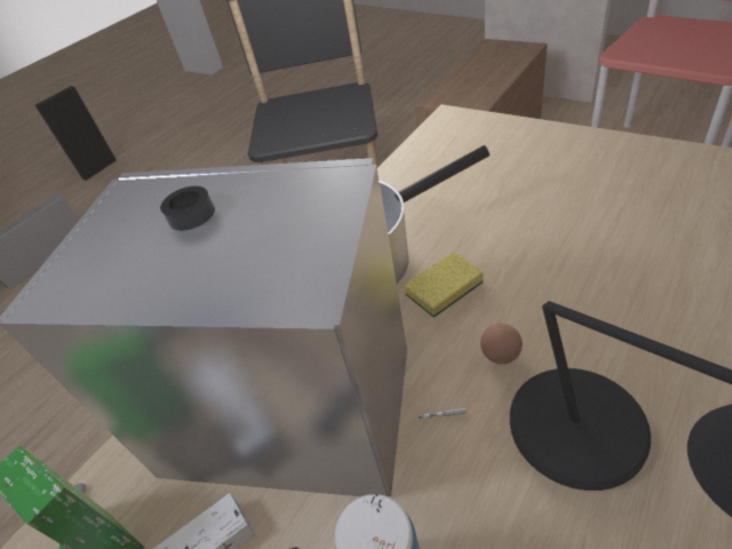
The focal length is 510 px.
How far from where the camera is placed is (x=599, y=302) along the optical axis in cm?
77.9

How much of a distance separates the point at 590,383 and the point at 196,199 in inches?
20.97

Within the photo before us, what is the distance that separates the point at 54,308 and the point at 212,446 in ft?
0.76

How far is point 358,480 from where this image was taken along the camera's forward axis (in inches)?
23.39

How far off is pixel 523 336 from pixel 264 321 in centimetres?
46.8

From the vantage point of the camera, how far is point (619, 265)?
2.702 ft

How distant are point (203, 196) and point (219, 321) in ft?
0.54

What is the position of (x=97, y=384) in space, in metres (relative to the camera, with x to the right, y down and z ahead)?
(-0.272, 0.112, 0.518)

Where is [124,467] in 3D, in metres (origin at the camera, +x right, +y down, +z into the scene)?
(-0.334, 0.266, 0.706)

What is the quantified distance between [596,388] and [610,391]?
0.053 ft

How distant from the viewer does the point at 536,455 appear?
2.007 feet

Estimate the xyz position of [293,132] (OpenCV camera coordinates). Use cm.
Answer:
(-24.9, -48.8, 176.1)

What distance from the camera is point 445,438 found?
0.66 m

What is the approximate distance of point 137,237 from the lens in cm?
52.2

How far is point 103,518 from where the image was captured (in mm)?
555

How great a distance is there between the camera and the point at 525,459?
0.62 m

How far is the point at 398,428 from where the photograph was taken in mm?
682

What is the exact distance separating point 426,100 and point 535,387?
155.9 cm
